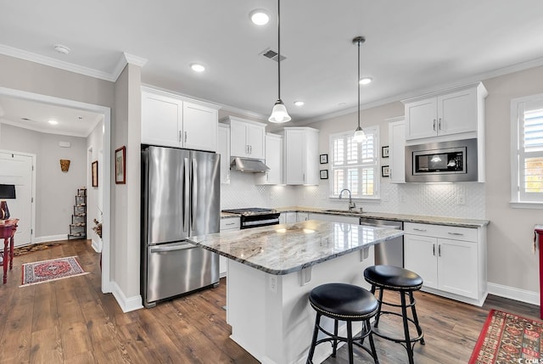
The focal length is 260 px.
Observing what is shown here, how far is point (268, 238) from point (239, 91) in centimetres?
263

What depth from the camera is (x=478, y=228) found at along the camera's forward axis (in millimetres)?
3010

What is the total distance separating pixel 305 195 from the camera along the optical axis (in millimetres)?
5668

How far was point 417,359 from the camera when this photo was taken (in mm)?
2096

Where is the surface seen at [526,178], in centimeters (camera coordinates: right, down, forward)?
(305, -4, 316)

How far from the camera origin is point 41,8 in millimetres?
2145

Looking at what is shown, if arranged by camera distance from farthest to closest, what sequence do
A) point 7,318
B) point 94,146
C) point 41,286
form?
point 94,146 > point 41,286 > point 7,318

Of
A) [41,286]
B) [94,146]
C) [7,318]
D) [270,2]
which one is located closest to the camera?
[270,2]

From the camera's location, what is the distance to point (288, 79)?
3.60 metres

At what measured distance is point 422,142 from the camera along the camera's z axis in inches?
142

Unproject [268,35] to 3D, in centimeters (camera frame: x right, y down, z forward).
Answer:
(-3, -141, 254)

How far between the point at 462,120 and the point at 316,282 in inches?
110

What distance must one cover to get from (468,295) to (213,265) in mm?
3120

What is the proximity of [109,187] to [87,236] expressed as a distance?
4.40 meters

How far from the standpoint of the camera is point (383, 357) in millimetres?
2119

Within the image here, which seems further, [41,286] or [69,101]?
[41,286]

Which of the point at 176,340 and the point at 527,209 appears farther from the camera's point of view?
the point at 527,209

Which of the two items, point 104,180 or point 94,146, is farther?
point 94,146

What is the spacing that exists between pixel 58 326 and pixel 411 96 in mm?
5270

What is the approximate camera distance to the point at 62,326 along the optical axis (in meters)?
2.61

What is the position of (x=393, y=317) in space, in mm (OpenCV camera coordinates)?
(1279, 1426, 2771)

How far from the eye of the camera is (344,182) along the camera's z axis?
5004 mm

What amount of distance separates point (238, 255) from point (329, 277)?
38.1 inches
